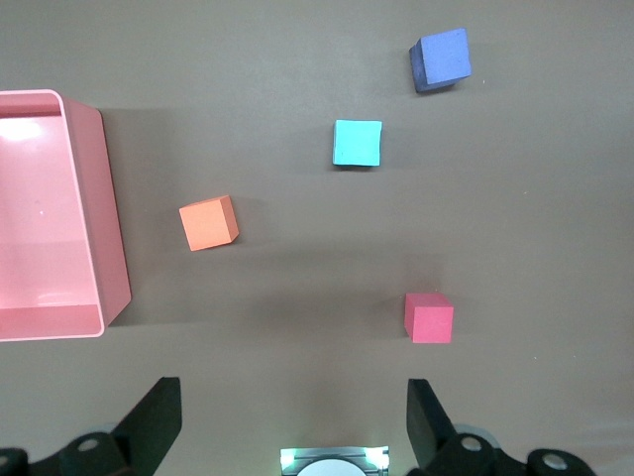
Estimate the camera's range to pixel (x=158, y=339).
25 in
In this picture, how far from the camera is pixel (x=49, y=118)?
22 in
Estimate how far from the lens pixel (x=250, y=189) is.
23 in
Please report the distance between the lens and pixel (x=118, y=104).
22 in
